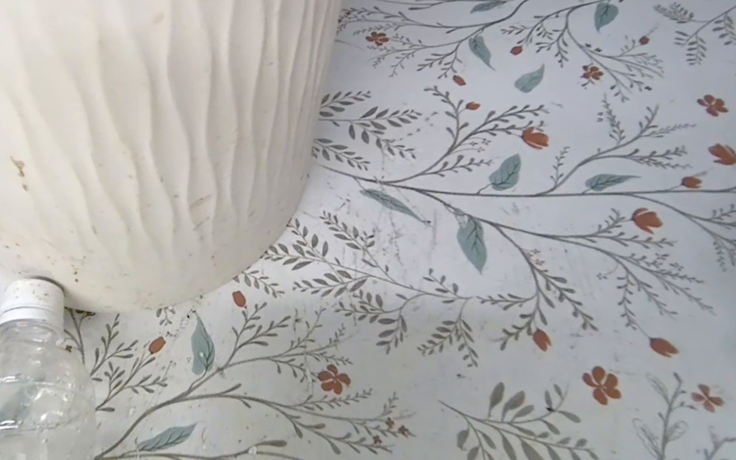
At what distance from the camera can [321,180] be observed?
0.347 meters

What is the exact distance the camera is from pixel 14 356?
19.7 centimetres

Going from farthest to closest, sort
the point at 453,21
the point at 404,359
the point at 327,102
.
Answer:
the point at 453,21 → the point at 327,102 → the point at 404,359

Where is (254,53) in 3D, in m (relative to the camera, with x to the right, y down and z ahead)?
(-0.039, -0.055, 0.182)

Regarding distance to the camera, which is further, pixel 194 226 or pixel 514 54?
pixel 514 54

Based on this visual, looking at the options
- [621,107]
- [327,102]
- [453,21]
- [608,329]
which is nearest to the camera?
[608,329]

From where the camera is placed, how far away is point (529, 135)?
1.281ft

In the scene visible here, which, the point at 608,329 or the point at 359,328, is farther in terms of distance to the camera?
the point at 608,329

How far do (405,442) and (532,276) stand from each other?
115mm

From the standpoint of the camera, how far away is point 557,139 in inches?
15.45

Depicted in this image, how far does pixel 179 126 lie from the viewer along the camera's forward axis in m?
0.180

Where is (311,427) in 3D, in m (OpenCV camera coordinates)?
(-0.029, 0.089, 0.266)

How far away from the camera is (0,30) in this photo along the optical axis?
125 millimetres

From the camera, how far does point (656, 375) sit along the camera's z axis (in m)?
0.314

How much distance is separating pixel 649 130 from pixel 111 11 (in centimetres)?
35.7

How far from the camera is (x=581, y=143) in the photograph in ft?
1.288

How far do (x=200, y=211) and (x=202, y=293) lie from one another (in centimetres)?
7.4

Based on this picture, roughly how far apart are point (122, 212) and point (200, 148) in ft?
0.133

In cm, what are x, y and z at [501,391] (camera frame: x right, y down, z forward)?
(5.9, 7.4, 29.4)

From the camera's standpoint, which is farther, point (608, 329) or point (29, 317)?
point (608, 329)

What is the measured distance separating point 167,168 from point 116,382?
0.125 m

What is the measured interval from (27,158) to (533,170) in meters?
0.295

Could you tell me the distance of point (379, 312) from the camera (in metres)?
0.305
